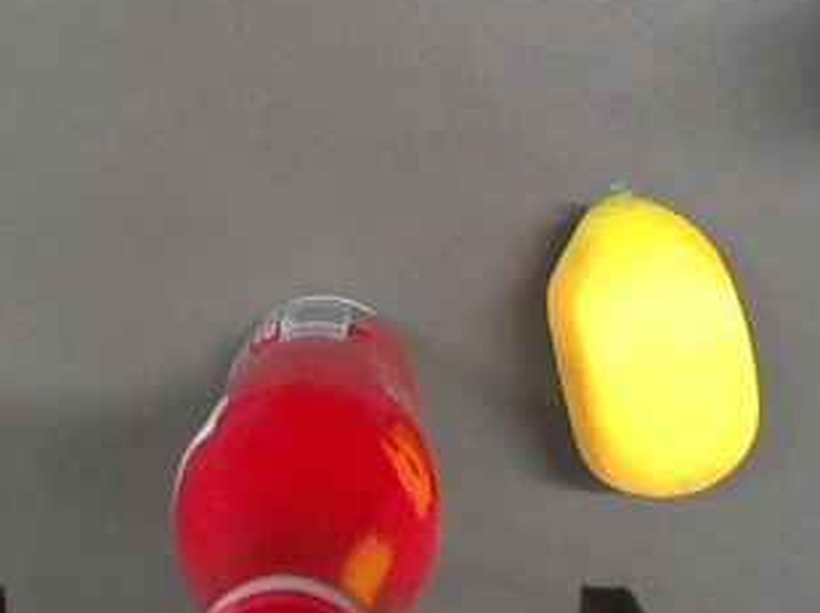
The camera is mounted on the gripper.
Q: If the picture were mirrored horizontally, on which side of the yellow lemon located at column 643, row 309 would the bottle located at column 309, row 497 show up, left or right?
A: right
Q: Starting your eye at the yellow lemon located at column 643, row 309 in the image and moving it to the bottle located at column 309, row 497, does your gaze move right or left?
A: left
